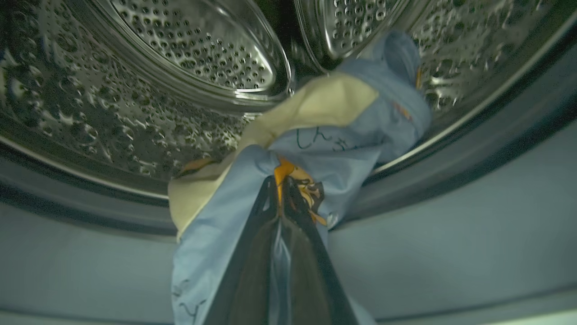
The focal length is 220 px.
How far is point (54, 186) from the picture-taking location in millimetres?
134

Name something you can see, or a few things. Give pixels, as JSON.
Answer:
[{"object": "blue garment", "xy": [343, 153]}]

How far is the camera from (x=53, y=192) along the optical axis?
0.435 ft

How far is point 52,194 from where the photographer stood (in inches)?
5.19

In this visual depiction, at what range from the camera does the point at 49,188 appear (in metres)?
0.132
